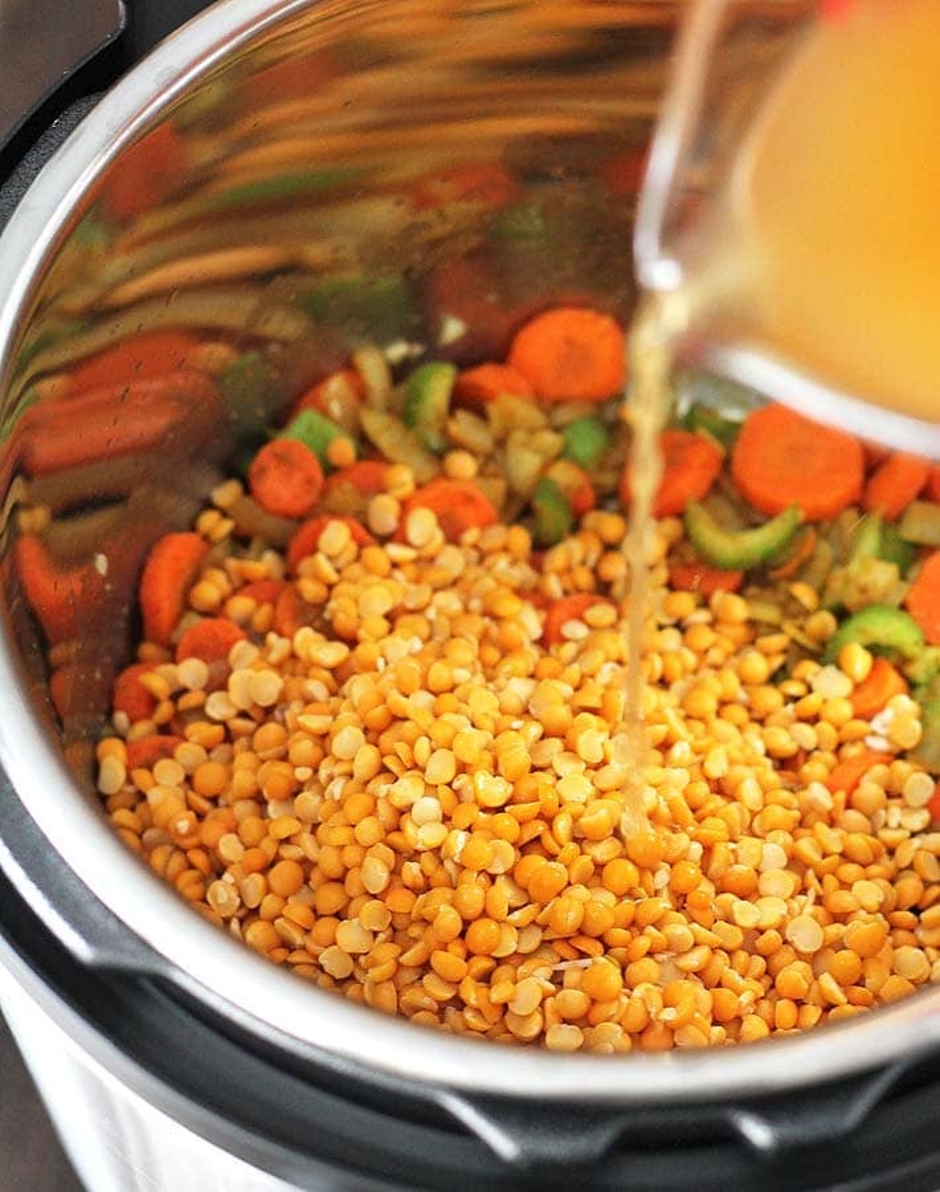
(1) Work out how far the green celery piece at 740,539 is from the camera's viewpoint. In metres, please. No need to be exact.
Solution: Its depth is about 0.51 m.
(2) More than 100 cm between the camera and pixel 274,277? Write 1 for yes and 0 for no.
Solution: 0
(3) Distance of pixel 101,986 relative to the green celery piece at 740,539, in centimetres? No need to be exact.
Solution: My estimate is 19 cm.
